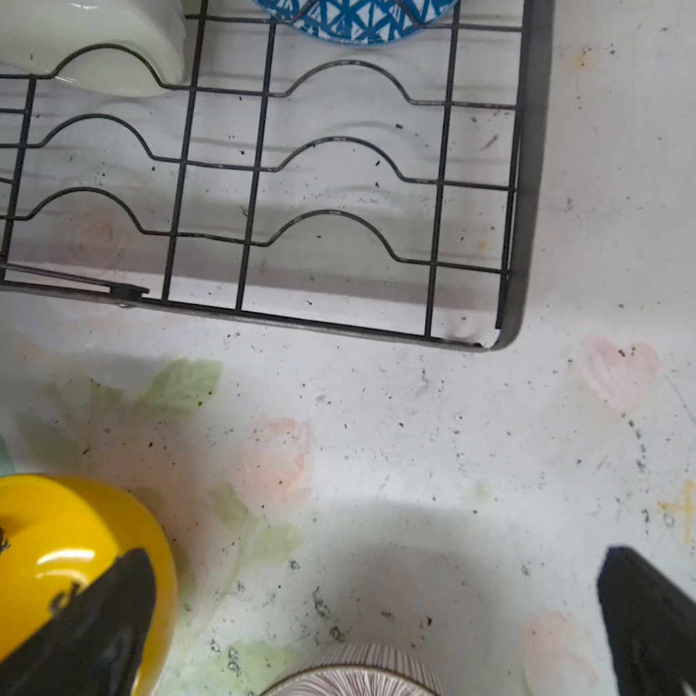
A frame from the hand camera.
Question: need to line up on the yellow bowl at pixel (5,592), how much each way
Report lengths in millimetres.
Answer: left by 170, down by 114

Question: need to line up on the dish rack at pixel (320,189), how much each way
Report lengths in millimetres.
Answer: left by 27, up by 34

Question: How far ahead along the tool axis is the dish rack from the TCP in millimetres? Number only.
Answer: 179

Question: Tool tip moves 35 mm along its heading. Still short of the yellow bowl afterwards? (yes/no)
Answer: yes

